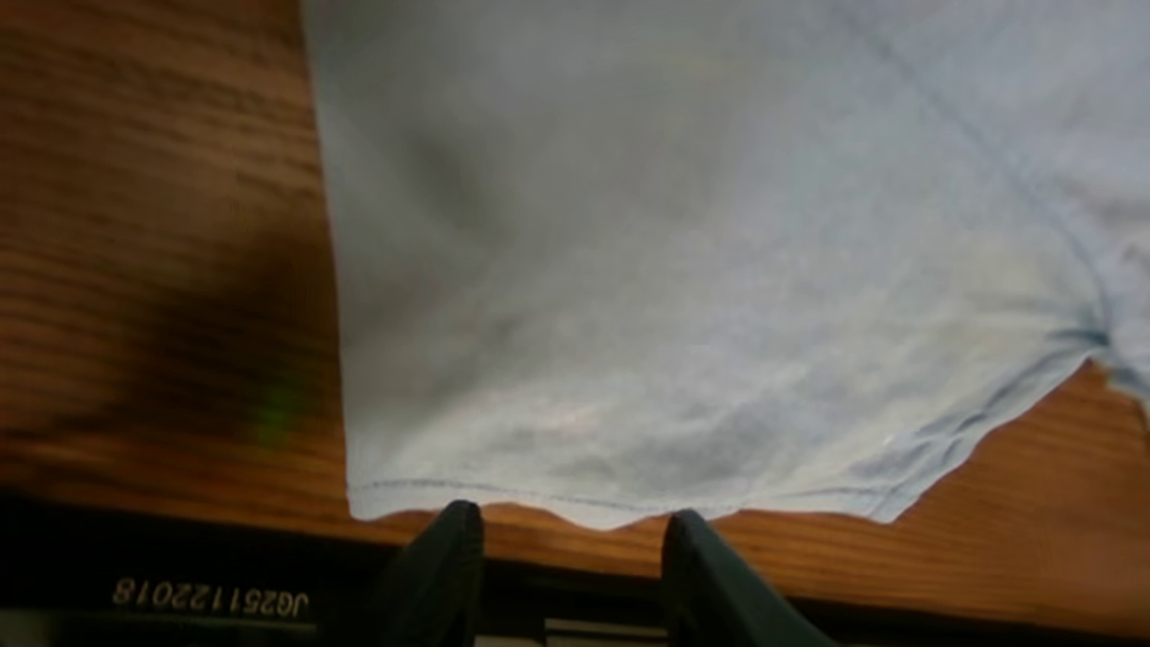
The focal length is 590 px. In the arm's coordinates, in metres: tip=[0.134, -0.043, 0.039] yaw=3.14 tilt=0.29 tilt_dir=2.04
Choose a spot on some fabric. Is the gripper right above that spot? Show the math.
Fabric: at (741, 230)
Spot straight below the gripper: (544, 323)
Gap right in the image ≈ 0.043 m
Gap up in the image ≈ 0.021 m
Image right, in the arm's axes = (cos(yaw), sin(yaw)) = (cos(3.14), sin(3.14)) = (-1.000, 0.002)
Image up, in the arm's axes = (-sin(yaw), cos(yaw)) = (-0.002, -1.000)
Move = gap right × image right + gap up × image up = 0.043 × (-1.000, 0.002) + 0.021 × (-0.002, -1.000) = (-0.043, -0.021) m
Goal = tip + move = (0.134, -0.043) + (-0.043, -0.021) = (0.091, -0.064) m
Distance to move = √((-0.043)² + (-0.021)²) = 0.048 m
Lined up (within 0.02 m)? 0.048 ≥ 0.02, so no
